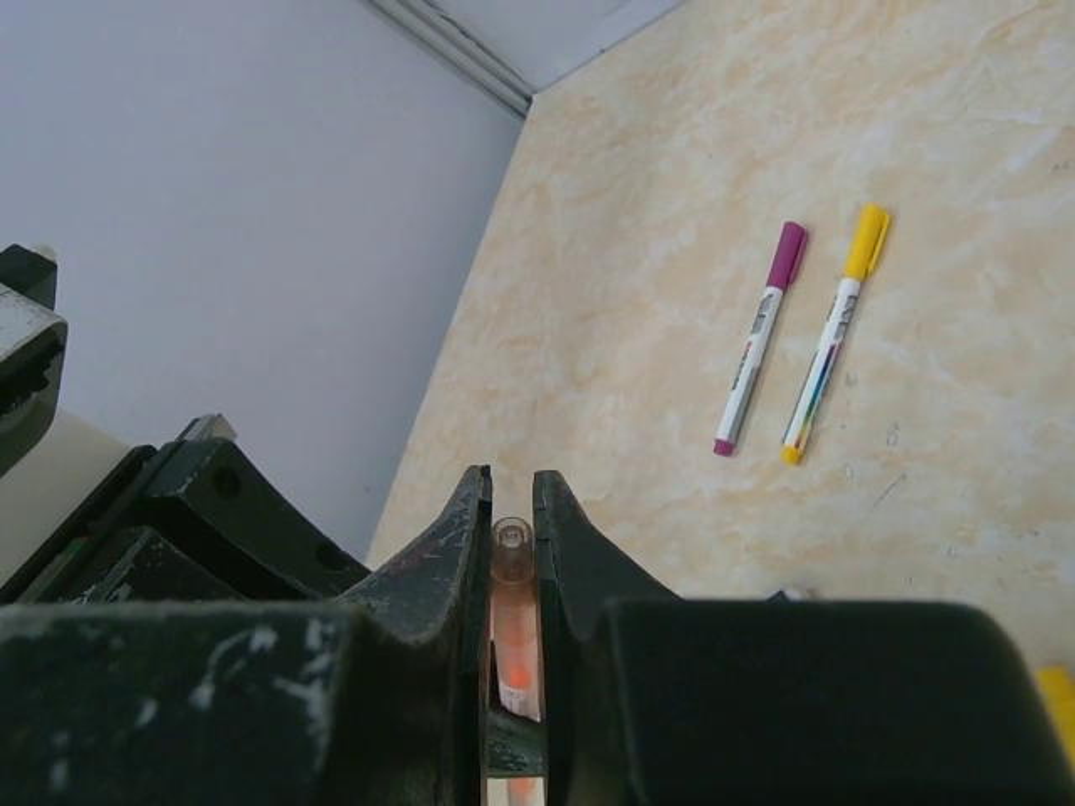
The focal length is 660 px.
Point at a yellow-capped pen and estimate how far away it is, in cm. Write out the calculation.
Position in the image: (870, 230)
Edge pixels: (792, 462), (879, 208)
Size in pixels = √((879 - 792)² + (462 - 208)²) = 268 px
Real size ≈ 13.9 cm
Depth = focal length · real size / size in pixels = 660 · 13.9 / 268 = 34.2 cm
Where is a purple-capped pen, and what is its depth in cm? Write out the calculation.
Position in the image: (793, 239)
Edge pixels: (723, 456), (798, 226)
Size in pixels = √((798 - 723)² + (456 - 226)²) = 242 px
Real size ≈ 13.8 cm
Depth = focal length · real size / size in pixels = 660 · 13.8 / 242 = 37.6 cm
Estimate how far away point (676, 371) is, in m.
0.422
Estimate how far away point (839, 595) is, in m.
0.288
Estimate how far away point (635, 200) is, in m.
0.532
